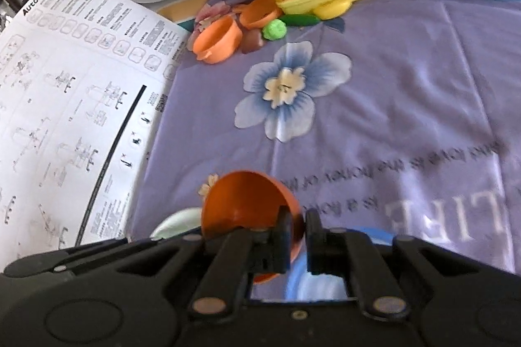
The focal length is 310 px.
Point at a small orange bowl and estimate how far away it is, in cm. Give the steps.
Pixel: (207, 50)
Opposite edges: (197, 59), (238, 25)
Size in the image = √((238 - 197)² + (59 - 25)²) = 53 px
True size ≈ 9.1 cm
Depth = focal length × true size / size in the image = 310 × 9.1 / 53 = 53.2 cm
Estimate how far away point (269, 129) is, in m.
0.382
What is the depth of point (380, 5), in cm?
41.0
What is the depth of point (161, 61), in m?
0.625
